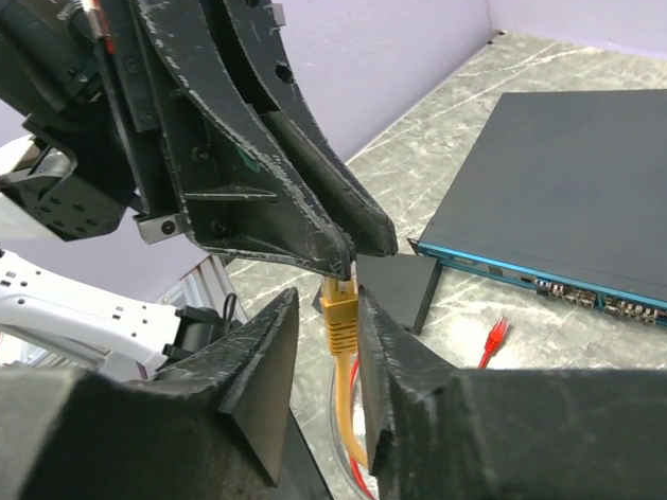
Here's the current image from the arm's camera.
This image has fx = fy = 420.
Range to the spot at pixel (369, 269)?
22.6 inches.
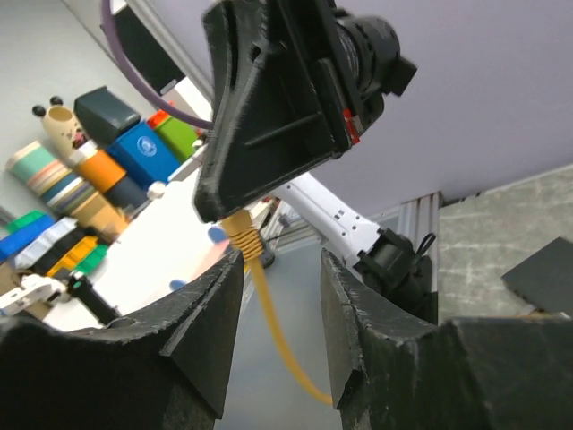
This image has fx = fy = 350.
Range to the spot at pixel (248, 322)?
33.7 inches.
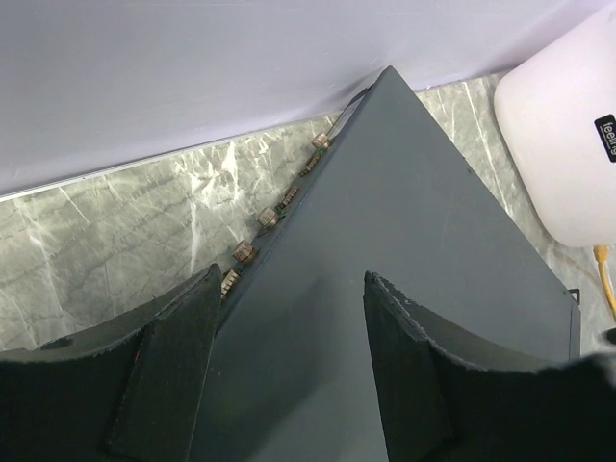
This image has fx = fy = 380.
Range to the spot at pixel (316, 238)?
7.0 inches.
